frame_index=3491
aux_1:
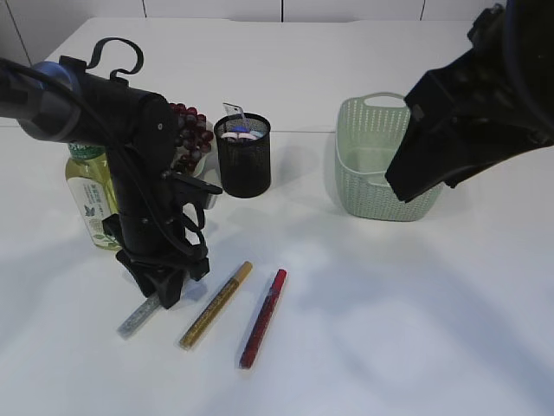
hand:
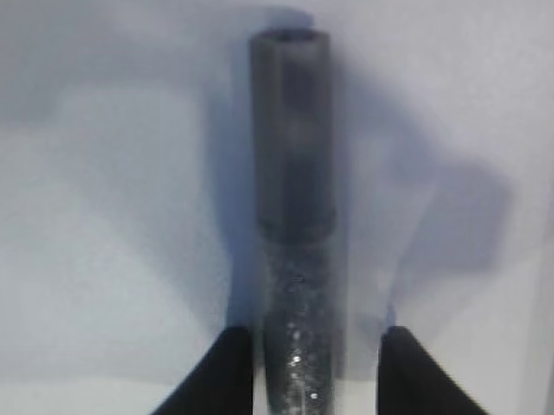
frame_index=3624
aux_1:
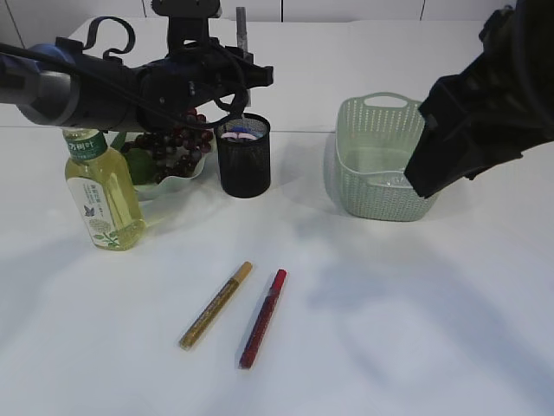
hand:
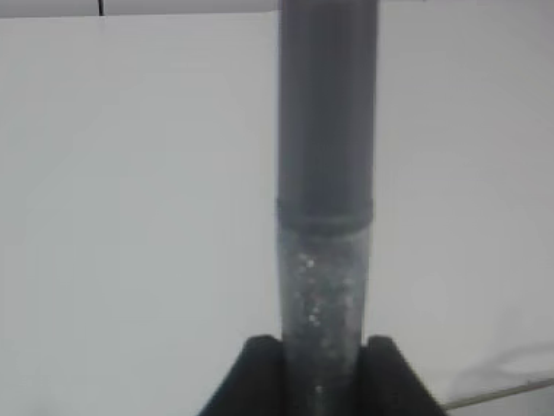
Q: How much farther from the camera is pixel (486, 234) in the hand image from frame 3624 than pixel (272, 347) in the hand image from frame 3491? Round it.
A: 15in
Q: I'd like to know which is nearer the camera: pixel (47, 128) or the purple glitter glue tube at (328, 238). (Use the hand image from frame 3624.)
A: The purple glitter glue tube at (328, 238)
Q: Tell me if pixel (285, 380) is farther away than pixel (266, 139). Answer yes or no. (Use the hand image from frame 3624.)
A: No
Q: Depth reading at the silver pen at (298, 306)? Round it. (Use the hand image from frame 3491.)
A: 4in
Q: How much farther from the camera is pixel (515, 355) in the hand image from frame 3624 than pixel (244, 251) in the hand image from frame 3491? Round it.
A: 11in
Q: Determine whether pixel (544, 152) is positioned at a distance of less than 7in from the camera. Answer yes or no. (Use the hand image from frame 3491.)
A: Yes
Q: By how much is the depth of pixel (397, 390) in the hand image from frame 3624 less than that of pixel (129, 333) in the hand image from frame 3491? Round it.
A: 1in
